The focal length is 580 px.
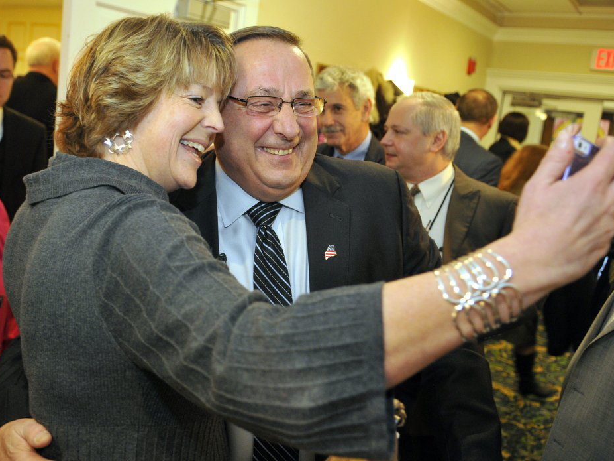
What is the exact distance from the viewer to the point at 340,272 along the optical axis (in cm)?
164

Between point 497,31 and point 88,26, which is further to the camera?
point 497,31

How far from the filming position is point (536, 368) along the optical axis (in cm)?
454

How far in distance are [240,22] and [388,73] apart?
9.05 ft

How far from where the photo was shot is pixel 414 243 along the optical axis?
180 centimetres

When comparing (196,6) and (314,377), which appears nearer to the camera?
(314,377)

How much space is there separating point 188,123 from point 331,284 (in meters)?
0.66

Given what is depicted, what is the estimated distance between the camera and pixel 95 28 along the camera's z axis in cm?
339

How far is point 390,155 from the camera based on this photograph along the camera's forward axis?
3579 millimetres

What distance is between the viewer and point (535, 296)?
0.72 metres

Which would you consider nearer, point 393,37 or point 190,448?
point 190,448

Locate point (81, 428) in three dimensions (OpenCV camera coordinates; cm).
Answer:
(-39, 35, 101)

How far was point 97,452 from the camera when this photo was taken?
100 cm

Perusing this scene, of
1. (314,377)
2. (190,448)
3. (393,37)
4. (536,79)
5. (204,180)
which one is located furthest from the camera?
(536,79)

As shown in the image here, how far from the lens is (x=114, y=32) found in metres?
1.16

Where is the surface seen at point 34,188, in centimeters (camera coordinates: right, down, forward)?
(-50, -8, 105)

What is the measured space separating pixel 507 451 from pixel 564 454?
2.04m

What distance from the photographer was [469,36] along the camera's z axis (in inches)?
340

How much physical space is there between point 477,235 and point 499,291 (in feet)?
7.73

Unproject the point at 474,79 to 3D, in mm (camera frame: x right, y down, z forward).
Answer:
(2629, -2369, 9110)

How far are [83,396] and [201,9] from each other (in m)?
3.73

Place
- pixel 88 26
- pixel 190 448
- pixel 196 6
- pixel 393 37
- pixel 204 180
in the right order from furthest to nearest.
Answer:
pixel 393 37, pixel 196 6, pixel 88 26, pixel 204 180, pixel 190 448

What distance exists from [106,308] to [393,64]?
21.8ft
